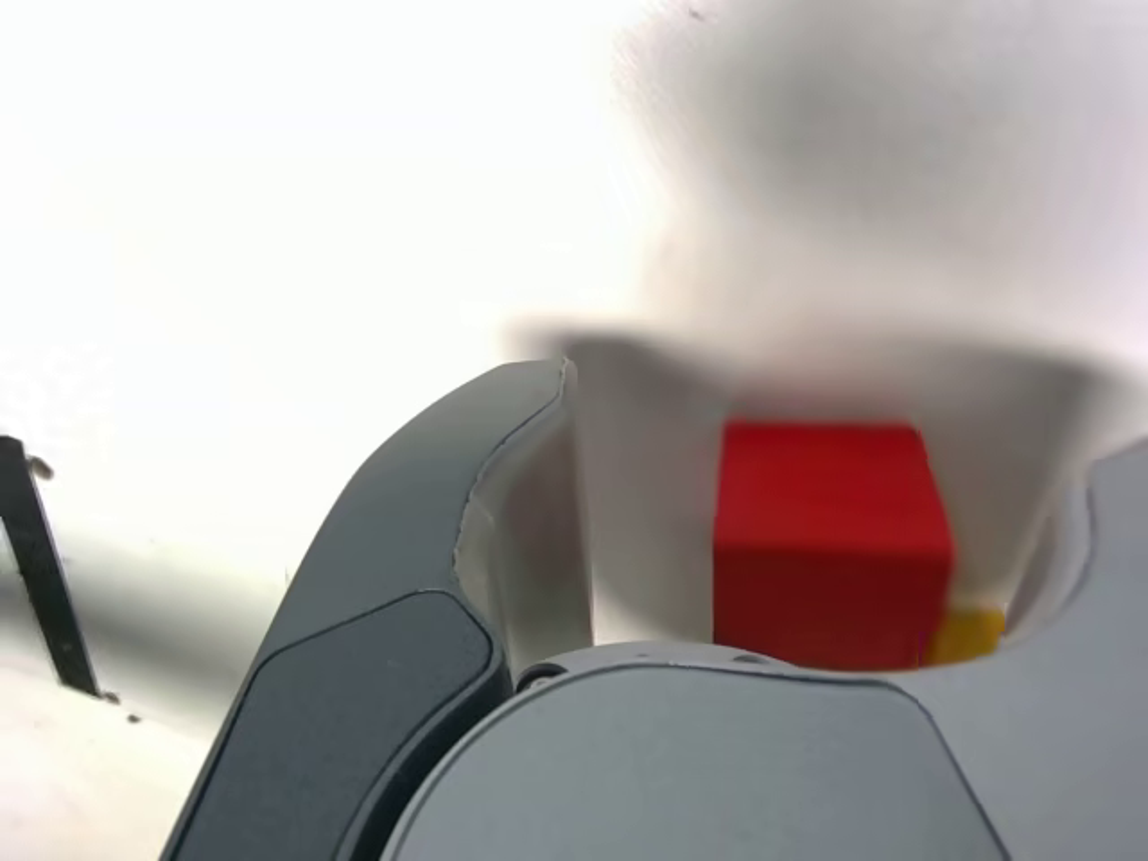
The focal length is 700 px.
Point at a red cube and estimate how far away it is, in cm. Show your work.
Position in the image: (831, 528)
Opposite edges: (714, 544), (951, 549)
Span in pixels = sqrt((951 - 714)**2 + (549 - 544)**2) = 237 px
Actual span ~ 3.9 cm
Distance = focal length * actual span / span in pixels = 700 * 3.9 / 237 = 11.5 cm
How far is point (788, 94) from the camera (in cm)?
11.8
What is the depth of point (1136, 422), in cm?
13.5
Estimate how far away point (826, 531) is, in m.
0.121
